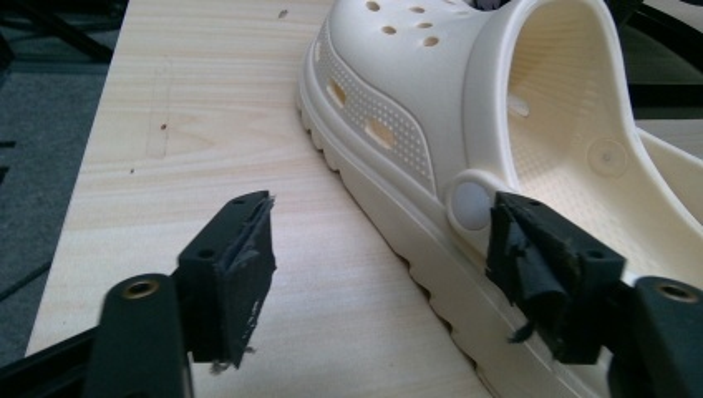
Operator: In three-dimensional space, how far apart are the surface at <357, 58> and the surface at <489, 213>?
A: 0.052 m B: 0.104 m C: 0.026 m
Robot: B: 0.104 m
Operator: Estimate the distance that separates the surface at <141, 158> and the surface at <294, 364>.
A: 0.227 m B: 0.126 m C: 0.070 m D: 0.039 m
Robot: B: 0.126 m
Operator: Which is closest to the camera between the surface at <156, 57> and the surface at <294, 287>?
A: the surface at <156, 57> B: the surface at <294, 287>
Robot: B: the surface at <294, 287>
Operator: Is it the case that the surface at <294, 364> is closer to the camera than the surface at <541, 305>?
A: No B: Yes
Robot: A: No
